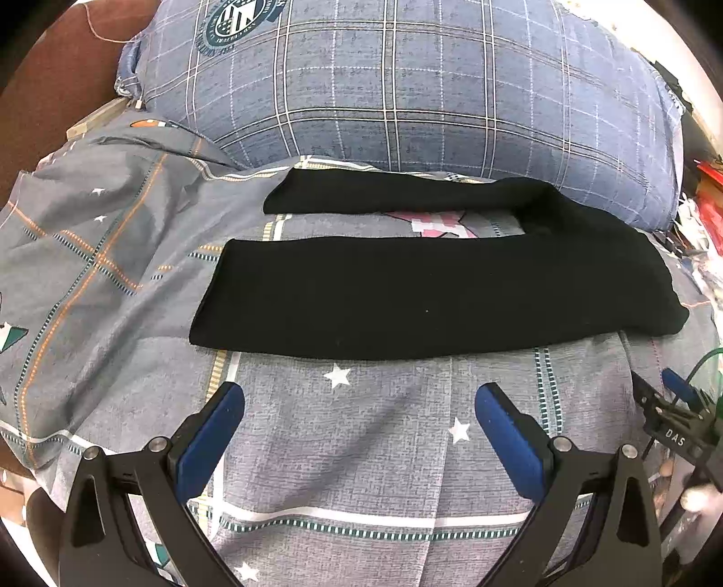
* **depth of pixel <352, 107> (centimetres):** 33
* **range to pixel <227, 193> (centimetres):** 32
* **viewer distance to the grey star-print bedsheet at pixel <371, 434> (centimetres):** 15
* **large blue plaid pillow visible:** Yes.
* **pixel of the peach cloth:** Can't see any peach cloth.
